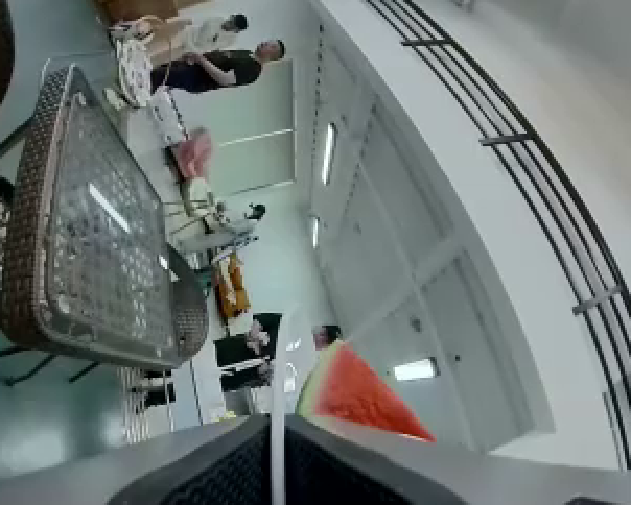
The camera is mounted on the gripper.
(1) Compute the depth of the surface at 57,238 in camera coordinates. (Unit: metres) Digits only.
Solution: 0.40
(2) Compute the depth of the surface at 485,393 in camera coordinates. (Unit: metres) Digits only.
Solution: 2.42
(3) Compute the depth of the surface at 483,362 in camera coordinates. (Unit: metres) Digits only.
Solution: 2.41
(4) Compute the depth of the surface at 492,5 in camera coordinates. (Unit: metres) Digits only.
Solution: 3.37
